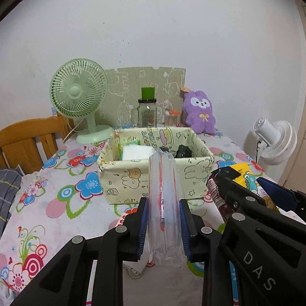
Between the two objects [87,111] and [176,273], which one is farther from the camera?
[87,111]

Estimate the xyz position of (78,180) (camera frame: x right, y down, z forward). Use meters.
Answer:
(-0.187, 0.066, 0.325)

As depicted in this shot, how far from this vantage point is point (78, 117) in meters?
0.458

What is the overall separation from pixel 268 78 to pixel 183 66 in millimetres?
570

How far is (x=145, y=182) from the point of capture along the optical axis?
0.233 m

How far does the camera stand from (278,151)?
0.541m

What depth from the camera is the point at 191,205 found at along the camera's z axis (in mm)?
257

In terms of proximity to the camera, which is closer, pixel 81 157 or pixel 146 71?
pixel 81 157

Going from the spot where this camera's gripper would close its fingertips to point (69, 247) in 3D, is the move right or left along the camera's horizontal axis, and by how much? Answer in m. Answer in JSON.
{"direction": "left", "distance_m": 0.052}

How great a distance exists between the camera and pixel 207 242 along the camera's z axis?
61 millimetres

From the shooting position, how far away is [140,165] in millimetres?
214

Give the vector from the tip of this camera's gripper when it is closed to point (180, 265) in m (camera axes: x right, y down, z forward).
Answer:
(0.028, 0.111, 0.027)

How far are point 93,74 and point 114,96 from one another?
0.792 feet

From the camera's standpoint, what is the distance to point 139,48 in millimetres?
523

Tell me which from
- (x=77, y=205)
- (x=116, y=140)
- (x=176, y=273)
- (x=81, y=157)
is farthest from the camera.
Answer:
(x=81, y=157)

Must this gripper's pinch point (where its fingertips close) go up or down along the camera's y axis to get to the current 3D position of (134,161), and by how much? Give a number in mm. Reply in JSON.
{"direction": "up", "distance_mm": 32}

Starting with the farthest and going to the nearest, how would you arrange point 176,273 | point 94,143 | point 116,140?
point 94,143 > point 116,140 > point 176,273

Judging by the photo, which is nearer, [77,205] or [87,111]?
[77,205]

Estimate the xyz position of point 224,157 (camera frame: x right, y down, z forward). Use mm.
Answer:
(219, 12, 410)

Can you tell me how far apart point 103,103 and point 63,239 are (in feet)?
1.947

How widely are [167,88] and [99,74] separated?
33.6 centimetres

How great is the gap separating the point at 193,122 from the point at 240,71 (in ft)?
1.440

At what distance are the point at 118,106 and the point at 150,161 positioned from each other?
578 mm

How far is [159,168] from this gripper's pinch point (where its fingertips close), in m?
0.031

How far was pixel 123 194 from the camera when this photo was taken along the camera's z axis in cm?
24.4

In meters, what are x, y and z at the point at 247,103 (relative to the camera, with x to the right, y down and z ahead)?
(0.541, -0.298, 0.679)

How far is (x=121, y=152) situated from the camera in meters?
0.319
